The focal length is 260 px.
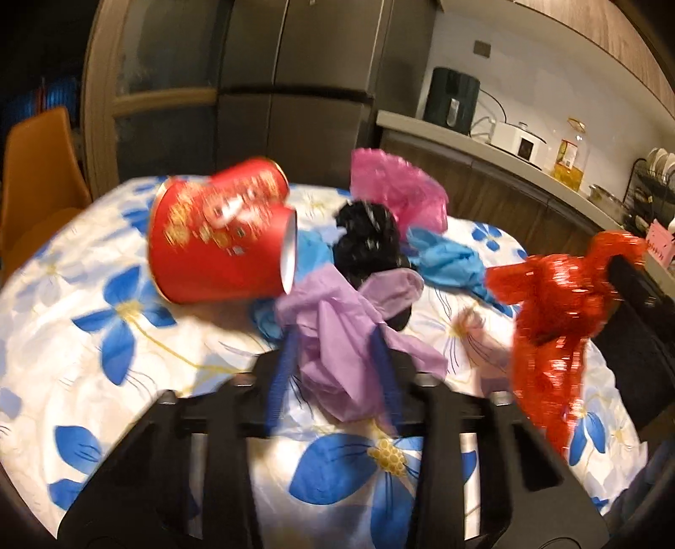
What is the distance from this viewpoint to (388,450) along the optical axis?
0.109m

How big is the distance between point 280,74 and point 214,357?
0.928 metres

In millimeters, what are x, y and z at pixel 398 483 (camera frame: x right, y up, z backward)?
(33, -110, -95)

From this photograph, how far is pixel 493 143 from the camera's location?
2.684ft

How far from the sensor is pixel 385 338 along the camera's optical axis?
0.105m

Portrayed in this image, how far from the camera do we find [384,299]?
141mm

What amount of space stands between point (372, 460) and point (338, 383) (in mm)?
50

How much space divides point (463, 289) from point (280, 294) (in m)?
0.183

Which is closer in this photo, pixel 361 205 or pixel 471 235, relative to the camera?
pixel 361 205

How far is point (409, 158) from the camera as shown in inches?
30.80

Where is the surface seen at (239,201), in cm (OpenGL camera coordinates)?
(-5.2, 3.7, -13.0)

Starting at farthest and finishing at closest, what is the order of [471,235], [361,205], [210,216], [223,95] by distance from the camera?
1. [223,95]
2. [471,235]
3. [361,205]
4. [210,216]

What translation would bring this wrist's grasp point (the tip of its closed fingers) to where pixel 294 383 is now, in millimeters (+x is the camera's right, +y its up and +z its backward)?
(-23, -30, -4)

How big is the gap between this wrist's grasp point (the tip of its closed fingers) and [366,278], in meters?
0.040

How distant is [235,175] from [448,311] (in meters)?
0.243

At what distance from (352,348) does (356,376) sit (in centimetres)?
1.3

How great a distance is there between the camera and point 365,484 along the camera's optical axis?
0.093 m

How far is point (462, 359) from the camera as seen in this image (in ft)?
0.536

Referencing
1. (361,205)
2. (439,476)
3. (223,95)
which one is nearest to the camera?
(439,476)

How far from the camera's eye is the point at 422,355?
0.109m

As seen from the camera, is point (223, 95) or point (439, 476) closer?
point (439, 476)

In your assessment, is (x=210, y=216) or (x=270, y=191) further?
(x=270, y=191)

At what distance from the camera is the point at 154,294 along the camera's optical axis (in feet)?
0.515

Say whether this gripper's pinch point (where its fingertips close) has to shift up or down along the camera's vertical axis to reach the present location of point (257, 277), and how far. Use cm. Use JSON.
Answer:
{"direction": "up", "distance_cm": 3.0}

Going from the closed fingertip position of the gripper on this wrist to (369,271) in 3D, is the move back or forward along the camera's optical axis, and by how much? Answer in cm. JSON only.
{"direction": "forward", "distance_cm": 2.2}

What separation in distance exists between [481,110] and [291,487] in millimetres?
1443

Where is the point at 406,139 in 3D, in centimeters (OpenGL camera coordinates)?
(23.9, 42.8, -75.4)
